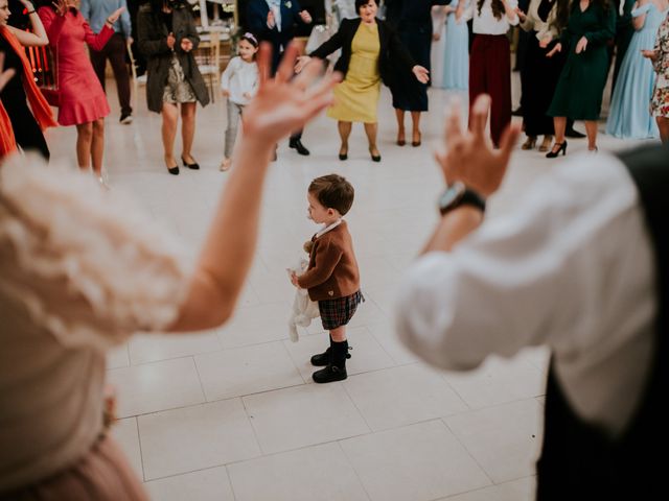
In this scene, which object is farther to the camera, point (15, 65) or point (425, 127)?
point (425, 127)

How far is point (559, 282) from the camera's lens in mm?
798

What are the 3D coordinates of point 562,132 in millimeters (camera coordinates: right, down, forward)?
(2154, -1119, 6469)

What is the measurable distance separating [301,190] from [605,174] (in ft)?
16.1

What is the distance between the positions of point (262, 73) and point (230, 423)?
74.7 inches

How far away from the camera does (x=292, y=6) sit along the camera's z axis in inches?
275

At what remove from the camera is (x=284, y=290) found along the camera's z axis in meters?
3.87

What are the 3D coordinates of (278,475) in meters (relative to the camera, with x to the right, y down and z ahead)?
(-0.20, 0.80, 2.45)

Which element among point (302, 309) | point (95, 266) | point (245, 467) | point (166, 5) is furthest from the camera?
point (166, 5)

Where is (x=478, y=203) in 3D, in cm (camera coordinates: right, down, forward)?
(22, -7, 107)

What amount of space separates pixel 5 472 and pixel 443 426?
1990 mm

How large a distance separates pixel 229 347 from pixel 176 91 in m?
3.19

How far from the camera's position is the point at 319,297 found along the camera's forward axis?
112 inches

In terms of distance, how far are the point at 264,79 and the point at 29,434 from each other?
0.62m

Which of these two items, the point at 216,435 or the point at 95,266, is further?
the point at 216,435

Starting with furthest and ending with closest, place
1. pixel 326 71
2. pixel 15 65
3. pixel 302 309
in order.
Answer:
1. pixel 326 71
2. pixel 15 65
3. pixel 302 309

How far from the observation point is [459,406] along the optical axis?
111 inches

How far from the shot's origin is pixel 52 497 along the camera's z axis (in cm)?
98

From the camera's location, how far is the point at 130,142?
7125 millimetres

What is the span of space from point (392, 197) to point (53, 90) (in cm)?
271

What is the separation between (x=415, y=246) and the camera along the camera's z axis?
14.8 ft

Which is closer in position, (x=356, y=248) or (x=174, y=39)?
(x=356, y=248)

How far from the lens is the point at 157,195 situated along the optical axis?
554 cm
